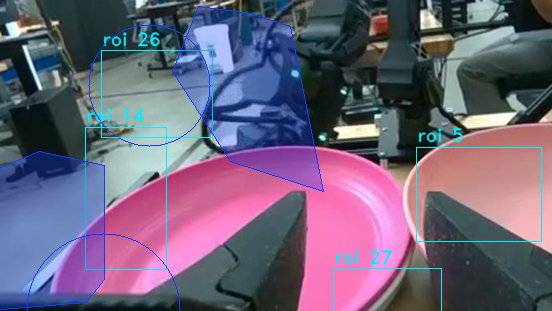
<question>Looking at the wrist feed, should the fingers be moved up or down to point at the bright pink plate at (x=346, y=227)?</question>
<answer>down</answer>
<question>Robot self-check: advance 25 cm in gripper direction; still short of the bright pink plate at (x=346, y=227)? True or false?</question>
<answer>False.</answer>
